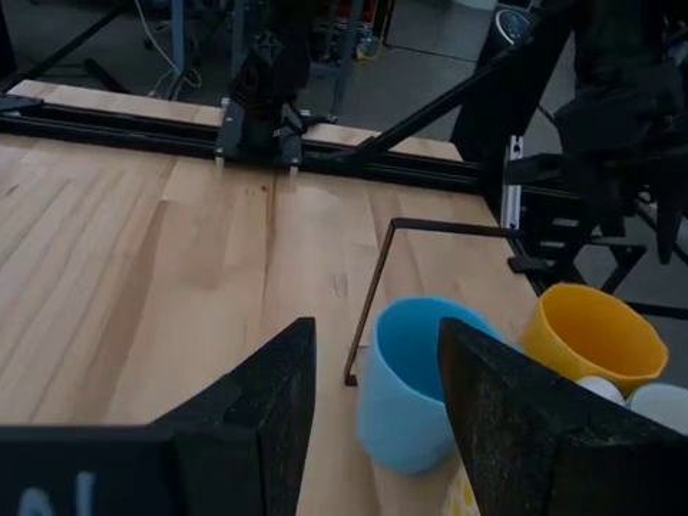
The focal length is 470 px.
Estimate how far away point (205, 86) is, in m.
3.131
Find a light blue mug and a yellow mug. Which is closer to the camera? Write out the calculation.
Light blue mug: pixel (399, 387), depth ≈ 27.7 cm
Yellow mug: pixel (589, 337), depth ≈ 36.2 cm
Depths: 27.7 < 36.2
Closer: light blue mug
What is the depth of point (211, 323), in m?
0.451
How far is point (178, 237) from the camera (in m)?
0.541
